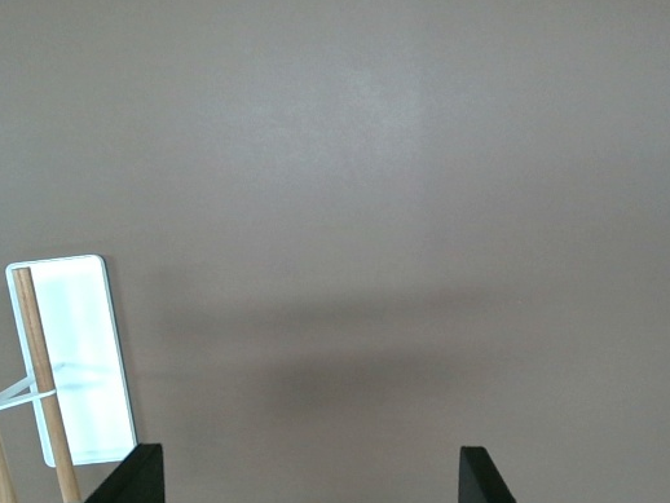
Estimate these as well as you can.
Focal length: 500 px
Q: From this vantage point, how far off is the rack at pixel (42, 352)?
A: The estimated depth of the rack at pixel (42, 352) from the camera is 18.4 inches.
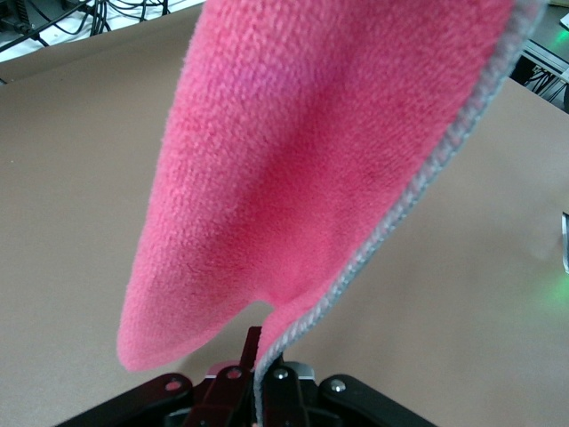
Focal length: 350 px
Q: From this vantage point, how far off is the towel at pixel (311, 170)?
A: The estimated depth of the towel at pixel (311, 170) from the camera is 5.3 inches.
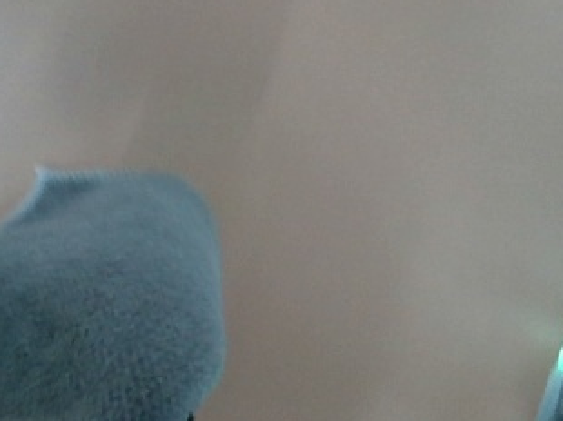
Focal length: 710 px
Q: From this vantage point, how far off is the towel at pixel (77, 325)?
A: The estimated depth of the towel at pixel (77, 325) from the camera is 6.2 inches.
